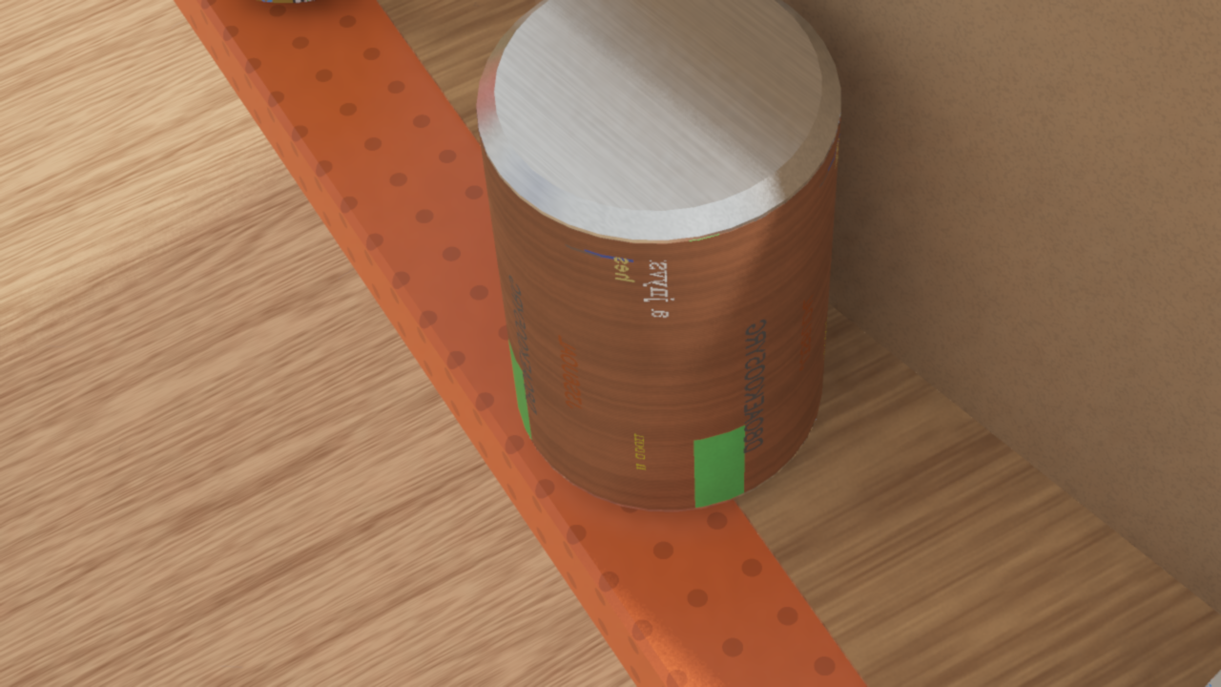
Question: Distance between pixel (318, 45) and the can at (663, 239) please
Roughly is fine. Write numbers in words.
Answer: Two hundred thirteen millimetres

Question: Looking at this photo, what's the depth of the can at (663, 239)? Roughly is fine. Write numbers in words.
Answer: Four hundred five millimetres

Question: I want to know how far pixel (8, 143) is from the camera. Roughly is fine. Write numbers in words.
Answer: One thousand seven hundred twenty millimetres

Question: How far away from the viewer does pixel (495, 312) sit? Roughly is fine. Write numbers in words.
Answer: Five hundred thirty-one millimetres

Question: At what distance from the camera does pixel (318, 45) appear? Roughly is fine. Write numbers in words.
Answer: Five hundred eighty-seven millimetres

